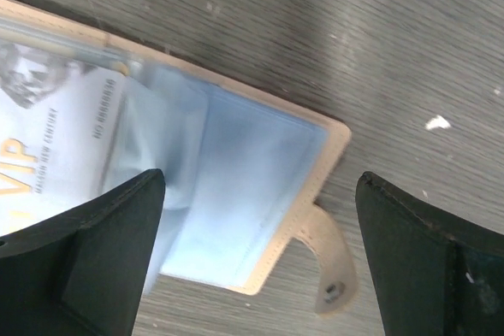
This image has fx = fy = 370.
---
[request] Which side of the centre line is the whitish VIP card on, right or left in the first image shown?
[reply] Left.
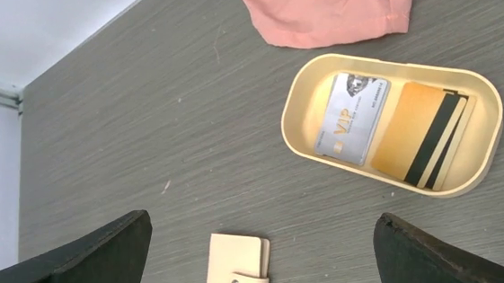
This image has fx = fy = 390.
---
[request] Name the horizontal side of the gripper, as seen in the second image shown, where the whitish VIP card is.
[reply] Right.
